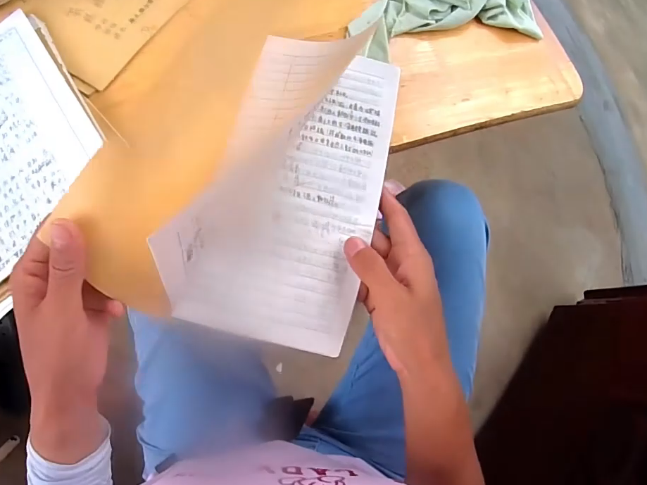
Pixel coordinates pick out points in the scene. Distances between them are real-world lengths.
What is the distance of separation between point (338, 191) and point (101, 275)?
18.7cm

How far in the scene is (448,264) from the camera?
406 millimetres

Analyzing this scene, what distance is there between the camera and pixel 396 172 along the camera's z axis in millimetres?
964

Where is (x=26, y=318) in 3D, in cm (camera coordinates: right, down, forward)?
(-16.5, 4.0, 19.7)

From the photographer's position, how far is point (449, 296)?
0.403 meters

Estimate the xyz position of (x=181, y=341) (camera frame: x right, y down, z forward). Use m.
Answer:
(-0.144, 0.101, 0.415)

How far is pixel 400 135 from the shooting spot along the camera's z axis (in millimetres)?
358

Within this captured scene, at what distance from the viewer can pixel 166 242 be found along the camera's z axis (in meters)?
0.199

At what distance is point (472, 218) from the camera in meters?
0.427

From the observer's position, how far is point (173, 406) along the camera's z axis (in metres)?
0.423

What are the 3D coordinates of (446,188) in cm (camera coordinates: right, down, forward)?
(12.9, -5.7, 43.3)

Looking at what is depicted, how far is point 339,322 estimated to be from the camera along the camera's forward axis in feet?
1.089

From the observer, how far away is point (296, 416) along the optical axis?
524 mm

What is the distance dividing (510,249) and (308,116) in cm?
73.9

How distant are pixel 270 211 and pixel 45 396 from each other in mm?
201

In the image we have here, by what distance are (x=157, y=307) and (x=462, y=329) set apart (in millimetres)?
299
